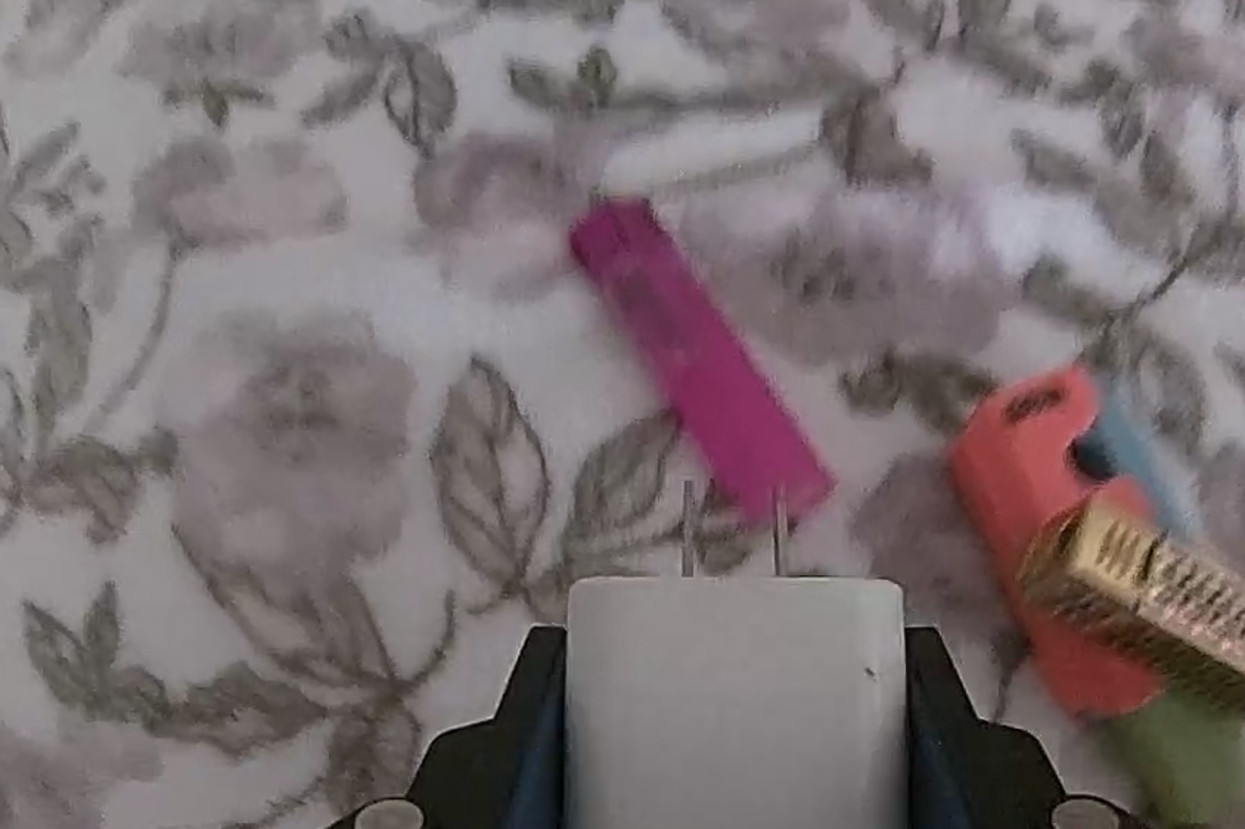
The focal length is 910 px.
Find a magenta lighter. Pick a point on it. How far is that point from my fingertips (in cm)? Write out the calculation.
Where the fingertips would meet: at (723, 657), depth ≈ 13.1 cm
Magenta lighter: at (699, 362), depth ≈ 19.0 cm
Ahead = object depth - fingertip depth = 19.0 - 13.1 = 5.9 cm
Right of the fingertips ≈ -0.5 cm
Down from the fingertips ≈ -4.7 cm
Distance = √(ahead² + right² + down²) = √(5.9² + (-0.5)² + (-4.7)²) = 7.6 cm
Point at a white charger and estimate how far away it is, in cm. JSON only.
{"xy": [732, 714], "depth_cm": 9.9}
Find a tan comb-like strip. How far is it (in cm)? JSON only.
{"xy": [1101, 568], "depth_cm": 14.2}
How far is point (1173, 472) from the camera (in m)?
0.196
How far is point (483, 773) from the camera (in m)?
0.084
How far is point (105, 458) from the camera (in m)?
0.179
